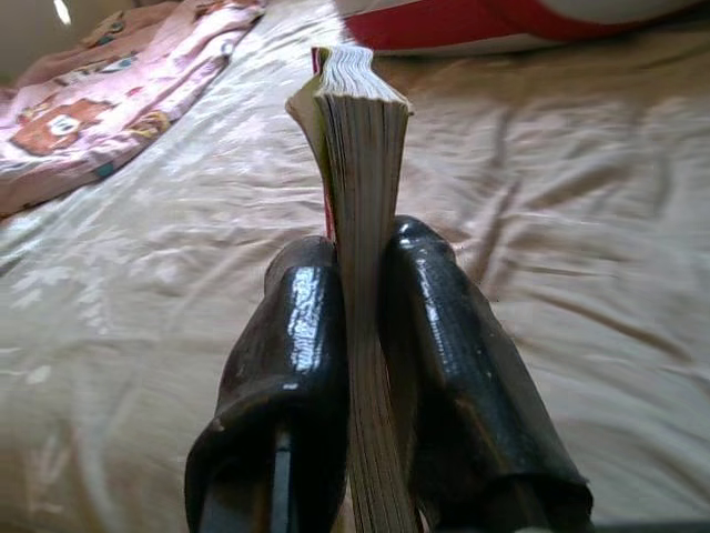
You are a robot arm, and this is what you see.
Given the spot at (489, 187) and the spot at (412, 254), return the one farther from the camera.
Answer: The spot at (489, 187)
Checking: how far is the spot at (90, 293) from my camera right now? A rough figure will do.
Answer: 48 centimetres
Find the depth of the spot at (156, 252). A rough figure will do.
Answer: 51 centimetres
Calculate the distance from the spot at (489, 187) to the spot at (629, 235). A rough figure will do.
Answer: 14 centimetres
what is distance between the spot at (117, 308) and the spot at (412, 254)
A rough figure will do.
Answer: 46 centimetres
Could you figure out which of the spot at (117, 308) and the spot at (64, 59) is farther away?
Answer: The spot at (64, 59)
